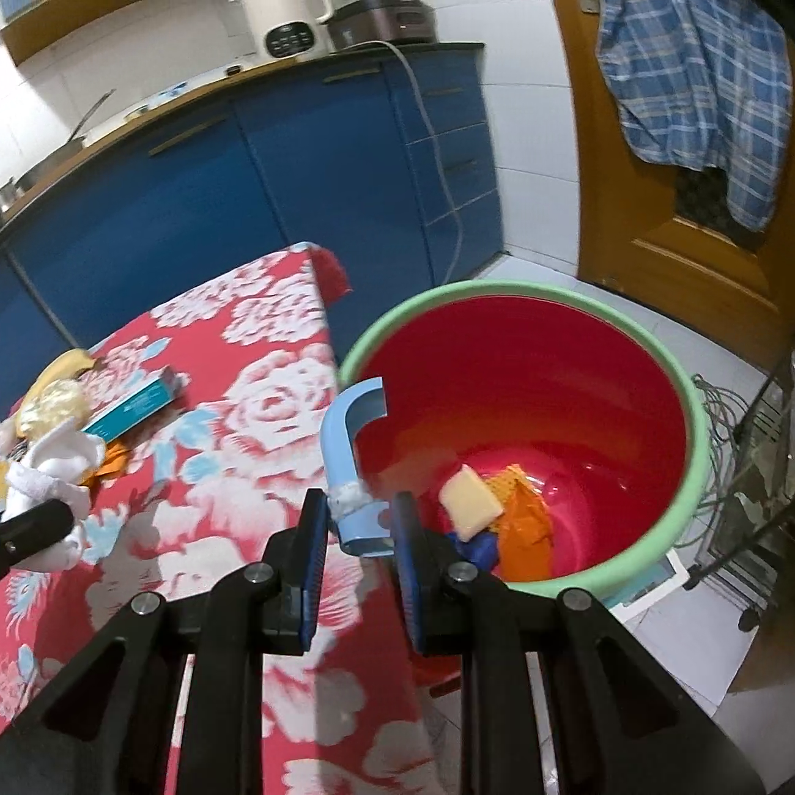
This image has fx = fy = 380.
* **the pale yellow sponge located at column 466, row 498 width across:** 53 millimetres.
* **distance from camera to the pale yellow sponge located at column 466, row 498:** 393 millimetres.
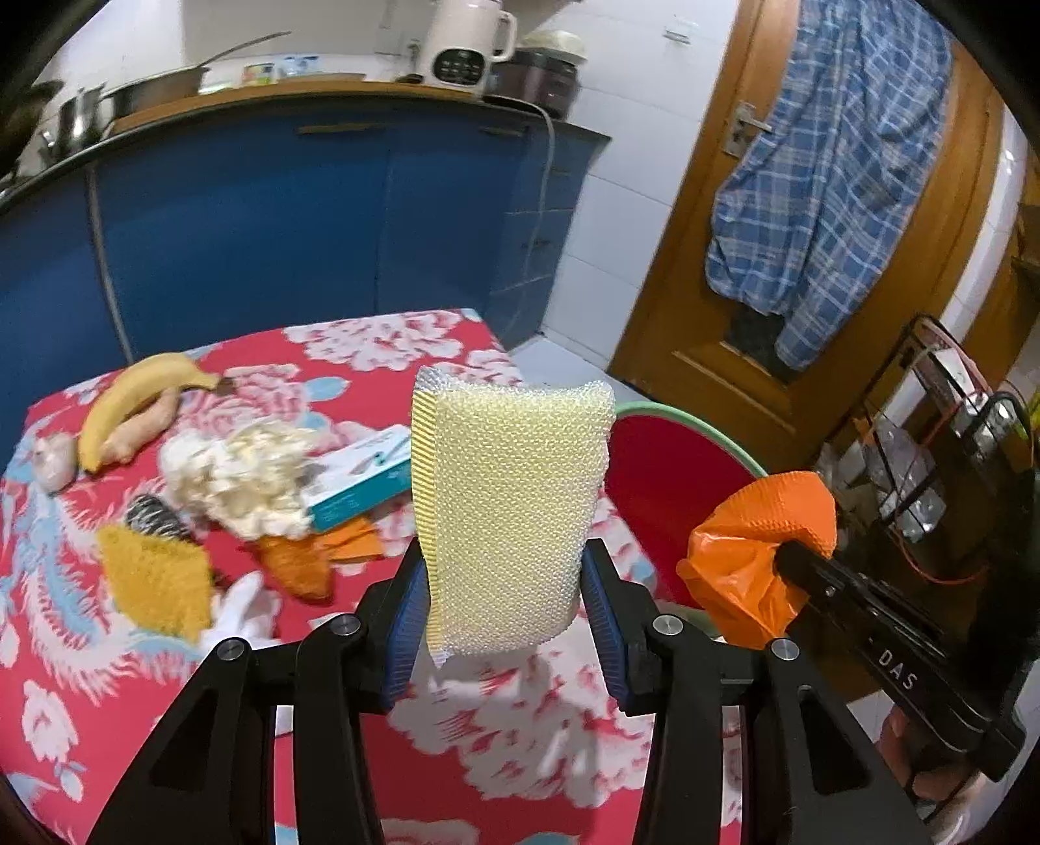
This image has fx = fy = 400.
* **the yellow scourer located at column 507, row 465 width across:** 48 millimetres.
* **distance from camera to the yellow scourer located at column 507, row 465:** 100 millimetres.
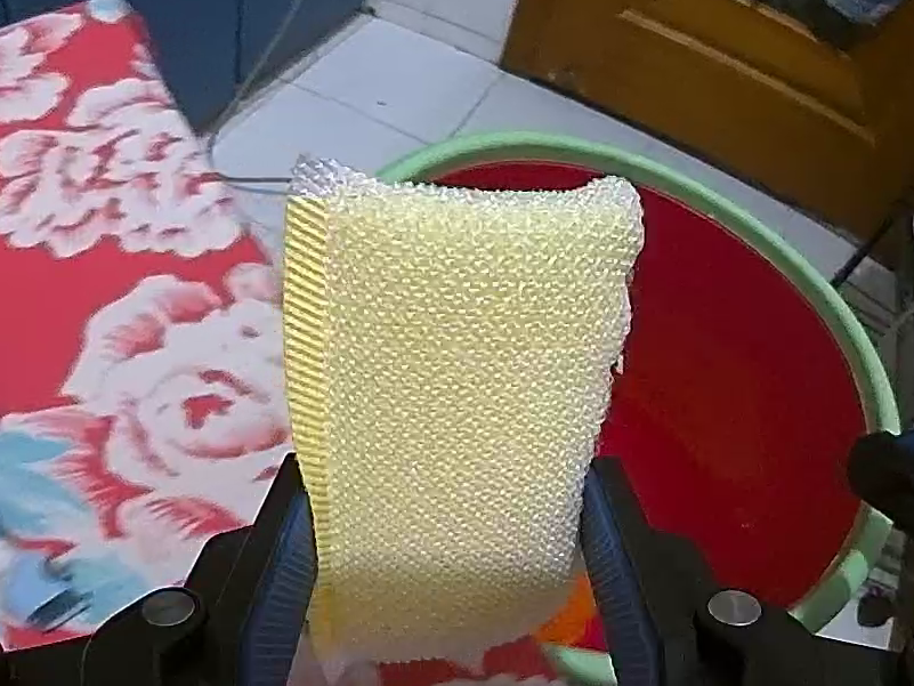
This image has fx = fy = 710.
* **distance from camera to the pale yellow sponge:** 100 millimetres.
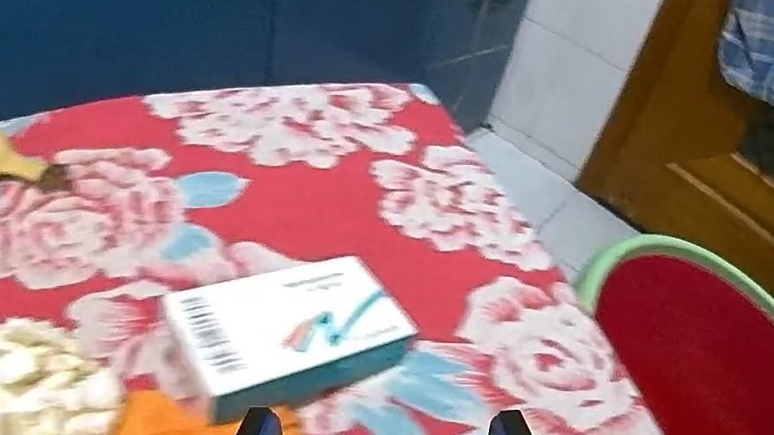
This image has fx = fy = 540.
* **distance from camera to the box:** 195 millimetres.
